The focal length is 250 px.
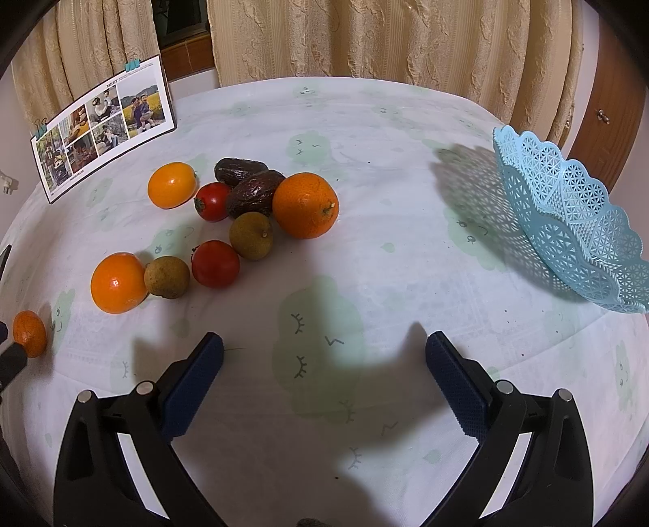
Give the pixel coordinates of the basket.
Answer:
(576, 227)

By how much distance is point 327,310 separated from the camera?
0.129m

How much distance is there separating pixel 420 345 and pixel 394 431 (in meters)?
0.045

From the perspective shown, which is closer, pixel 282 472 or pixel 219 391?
pixel 282 472

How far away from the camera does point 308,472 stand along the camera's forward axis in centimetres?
7.9

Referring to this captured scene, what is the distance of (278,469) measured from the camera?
7.9 centimetres

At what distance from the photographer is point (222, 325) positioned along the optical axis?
0.120 meters

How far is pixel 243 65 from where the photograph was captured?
1.599ft

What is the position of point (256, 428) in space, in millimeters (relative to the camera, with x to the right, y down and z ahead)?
(-29, 72, 90)

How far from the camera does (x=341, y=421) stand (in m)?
0.094

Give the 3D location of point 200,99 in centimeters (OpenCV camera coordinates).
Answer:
(-22.4, -30.4, 34.4)

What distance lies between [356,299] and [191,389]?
0.093 m

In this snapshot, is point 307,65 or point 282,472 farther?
point 307,65

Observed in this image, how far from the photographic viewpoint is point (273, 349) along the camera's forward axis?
116 millimetres

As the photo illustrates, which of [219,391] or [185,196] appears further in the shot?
[185,196]

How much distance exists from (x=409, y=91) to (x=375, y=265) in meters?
0.422

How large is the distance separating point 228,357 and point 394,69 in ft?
2.531

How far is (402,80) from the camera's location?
52.8 cm
